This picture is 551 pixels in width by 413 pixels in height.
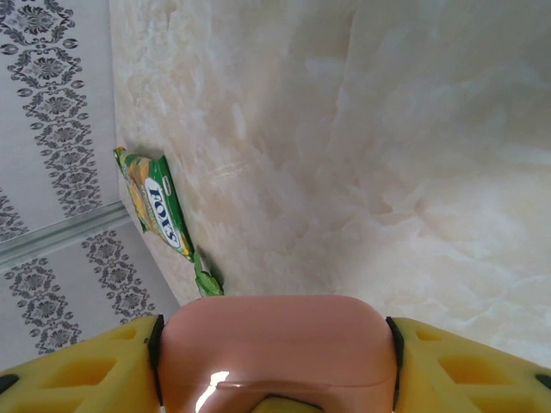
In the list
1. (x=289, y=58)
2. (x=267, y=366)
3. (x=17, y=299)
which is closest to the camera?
(x=267, y=366)

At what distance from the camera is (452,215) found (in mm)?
142

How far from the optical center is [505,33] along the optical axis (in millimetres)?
105

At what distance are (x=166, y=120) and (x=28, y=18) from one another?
15.6 cm

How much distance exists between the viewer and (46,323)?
613 mm

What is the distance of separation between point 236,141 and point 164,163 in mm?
164

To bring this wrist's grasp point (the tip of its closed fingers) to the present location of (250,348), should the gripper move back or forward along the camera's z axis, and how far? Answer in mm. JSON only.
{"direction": "back", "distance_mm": 20}

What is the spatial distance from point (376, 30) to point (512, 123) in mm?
63

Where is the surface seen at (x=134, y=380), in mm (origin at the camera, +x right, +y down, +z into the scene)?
(-29, 35, 68)

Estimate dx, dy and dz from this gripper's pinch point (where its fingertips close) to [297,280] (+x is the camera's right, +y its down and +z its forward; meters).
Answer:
(0.016, 0.019, 0.171)

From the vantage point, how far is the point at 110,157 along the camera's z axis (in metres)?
0.575

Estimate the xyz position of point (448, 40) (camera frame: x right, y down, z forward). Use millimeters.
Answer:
(61, -59, 117)

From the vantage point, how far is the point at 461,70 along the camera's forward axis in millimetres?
118

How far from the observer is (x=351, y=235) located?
0.642 ft

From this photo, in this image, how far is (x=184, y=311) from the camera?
83mm

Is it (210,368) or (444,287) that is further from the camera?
(444,287)

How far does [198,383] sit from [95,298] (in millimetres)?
688

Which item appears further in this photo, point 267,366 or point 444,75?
point 444,75

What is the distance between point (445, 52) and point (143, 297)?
700 millimetres

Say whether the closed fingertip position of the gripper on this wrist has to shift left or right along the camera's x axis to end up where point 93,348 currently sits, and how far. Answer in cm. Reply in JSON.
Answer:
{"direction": "left", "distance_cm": 4.1}

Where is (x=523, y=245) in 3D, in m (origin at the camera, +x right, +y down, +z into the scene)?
(0.092, 0.013, 0.124)

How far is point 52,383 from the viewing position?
65 millimetres

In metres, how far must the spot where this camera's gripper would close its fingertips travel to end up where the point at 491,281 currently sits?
0.101

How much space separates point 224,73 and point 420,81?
144 millimetres

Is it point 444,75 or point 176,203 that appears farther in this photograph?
point 176,203

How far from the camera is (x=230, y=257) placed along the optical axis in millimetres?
353

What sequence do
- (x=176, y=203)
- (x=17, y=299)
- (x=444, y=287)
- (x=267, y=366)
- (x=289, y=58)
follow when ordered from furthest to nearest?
1. (x=17, y=299)
2. (x=176, y=203)
3. (x=289, y=58)
4. (x=444, y=287)
5. (x=267, y=366)
